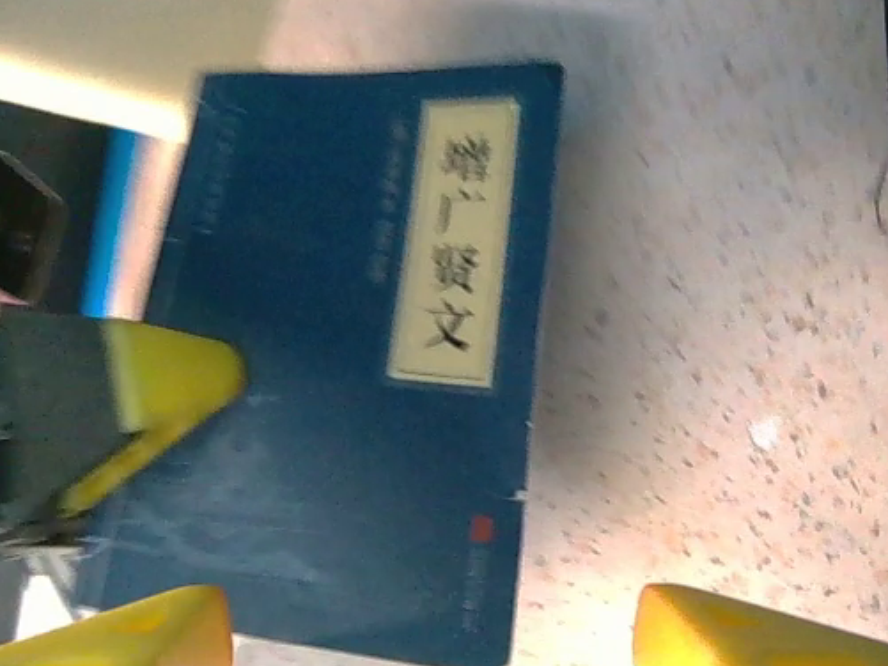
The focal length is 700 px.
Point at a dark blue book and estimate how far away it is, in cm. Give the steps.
Pixel: (357, 232)
Edge pixels: (291, 640), (346, 76)
Span in pixels = √((346 − 291)² + (640 − 76)²) = 567 px
Actual span ≈ 18.0 cm
Depth = focal length × actual span ÷ span in pixels = 700 × 18.0 ÷ 567 = 22.2 cm
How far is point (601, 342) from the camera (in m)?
0.24
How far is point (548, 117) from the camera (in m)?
0.21
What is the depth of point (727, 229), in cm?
20.9
